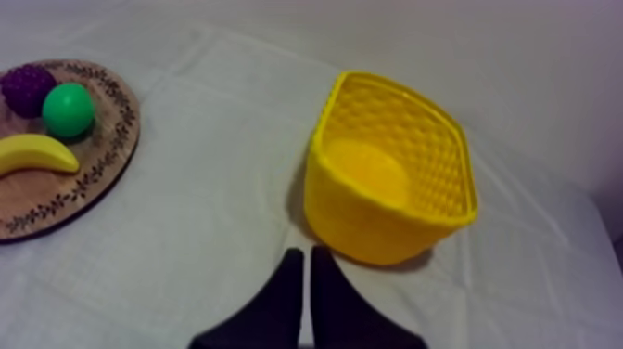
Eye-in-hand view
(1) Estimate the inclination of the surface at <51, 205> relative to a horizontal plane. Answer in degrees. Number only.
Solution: 7
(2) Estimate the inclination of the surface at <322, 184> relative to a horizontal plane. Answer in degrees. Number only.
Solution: 81
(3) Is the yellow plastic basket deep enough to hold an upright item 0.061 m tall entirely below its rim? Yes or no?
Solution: Yes.
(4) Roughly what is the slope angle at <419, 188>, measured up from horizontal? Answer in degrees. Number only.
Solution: 68
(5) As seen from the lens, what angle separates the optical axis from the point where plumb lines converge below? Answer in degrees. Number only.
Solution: 46
